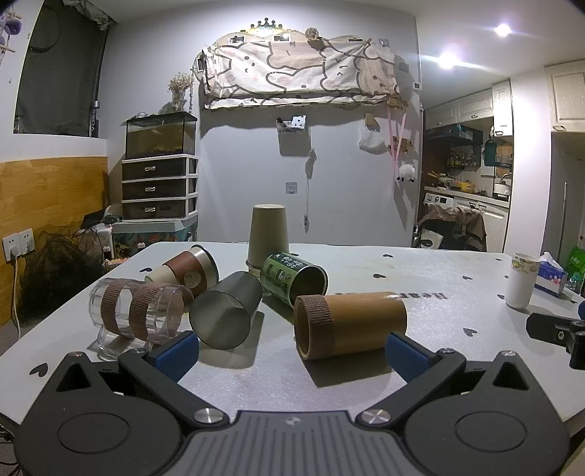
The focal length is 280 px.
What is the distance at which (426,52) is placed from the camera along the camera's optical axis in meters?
1.59

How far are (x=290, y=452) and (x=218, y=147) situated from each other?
137.8 cm

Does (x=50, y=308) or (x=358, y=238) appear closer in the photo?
(x=50, y=308)

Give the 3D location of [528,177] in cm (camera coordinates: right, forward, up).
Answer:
(167.7, 147.5, 49.3)

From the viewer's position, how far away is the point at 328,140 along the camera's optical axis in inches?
50.76

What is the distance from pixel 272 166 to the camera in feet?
4.32

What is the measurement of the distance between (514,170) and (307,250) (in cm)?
196.3

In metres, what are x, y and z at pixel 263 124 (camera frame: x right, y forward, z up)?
(-0.137, 1.266, 0.538)

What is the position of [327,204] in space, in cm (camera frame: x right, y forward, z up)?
(17.0, 136.0, 16.2)

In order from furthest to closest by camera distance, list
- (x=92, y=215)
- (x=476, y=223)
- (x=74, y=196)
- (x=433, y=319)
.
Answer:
(x=476, y=223), (x=92, y=215), (x=74, y=196), (x=433, y=319)

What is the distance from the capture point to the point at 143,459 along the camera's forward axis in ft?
0.13

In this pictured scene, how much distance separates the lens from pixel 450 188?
9.042 feet

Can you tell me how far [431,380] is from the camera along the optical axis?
2.80 inches

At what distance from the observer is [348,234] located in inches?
54.64

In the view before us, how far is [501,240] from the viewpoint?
180.1 cm

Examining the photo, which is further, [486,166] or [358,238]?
[486,166]

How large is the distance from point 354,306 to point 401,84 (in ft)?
4.45

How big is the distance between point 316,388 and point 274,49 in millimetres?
1414

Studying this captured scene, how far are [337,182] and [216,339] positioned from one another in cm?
114.3

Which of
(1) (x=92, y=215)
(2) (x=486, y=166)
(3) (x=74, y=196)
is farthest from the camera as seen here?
(2) (x=486, y=166)

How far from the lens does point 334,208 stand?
1.36 m

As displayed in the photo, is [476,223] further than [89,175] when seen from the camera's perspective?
Yes

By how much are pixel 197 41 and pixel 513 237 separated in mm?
2403
